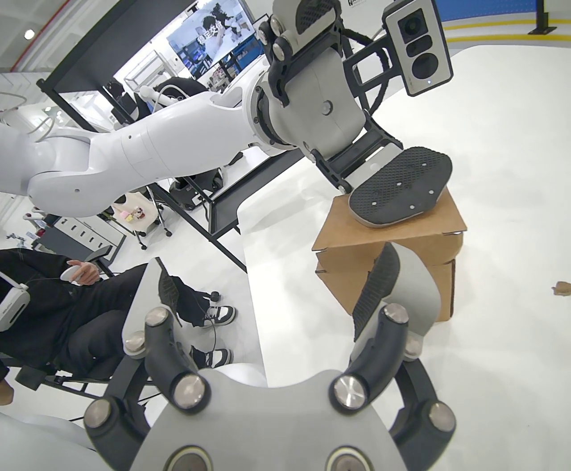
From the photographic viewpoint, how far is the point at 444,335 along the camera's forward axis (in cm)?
15.8

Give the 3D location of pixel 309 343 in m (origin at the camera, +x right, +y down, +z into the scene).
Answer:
(0.029, 0.106, 0.208)

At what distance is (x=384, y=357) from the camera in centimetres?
6.5

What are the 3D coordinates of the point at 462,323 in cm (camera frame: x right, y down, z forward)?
(14.0, 6.8, 15.7)

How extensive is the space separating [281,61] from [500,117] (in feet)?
1.065

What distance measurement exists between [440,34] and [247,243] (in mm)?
321

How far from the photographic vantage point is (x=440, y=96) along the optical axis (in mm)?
334

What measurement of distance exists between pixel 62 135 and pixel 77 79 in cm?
48.3

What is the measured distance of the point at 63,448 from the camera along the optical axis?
208 millimetres

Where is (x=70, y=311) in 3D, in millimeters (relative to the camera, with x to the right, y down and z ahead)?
(-700, 257, 689)

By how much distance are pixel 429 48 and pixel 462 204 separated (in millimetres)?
149

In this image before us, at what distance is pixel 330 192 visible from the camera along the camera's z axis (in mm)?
332

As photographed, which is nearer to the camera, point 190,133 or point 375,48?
point 375,48

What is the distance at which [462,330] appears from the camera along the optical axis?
154mm

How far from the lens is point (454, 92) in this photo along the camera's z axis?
12.62 inches

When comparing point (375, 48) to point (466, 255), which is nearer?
point (375, 48)

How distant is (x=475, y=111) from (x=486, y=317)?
0.959 ft

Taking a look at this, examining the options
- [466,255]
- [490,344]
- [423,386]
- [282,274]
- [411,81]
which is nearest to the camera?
[423,386]

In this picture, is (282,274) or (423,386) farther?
(282,274)

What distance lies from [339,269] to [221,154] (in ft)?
0.663

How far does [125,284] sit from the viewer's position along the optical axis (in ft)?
2.440

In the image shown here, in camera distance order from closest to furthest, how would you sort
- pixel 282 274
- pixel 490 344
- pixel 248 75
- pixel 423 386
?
pixel 423 386
pixel 490 344
pixel 248 75
pixel 282 274

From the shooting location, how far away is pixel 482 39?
1469 mm
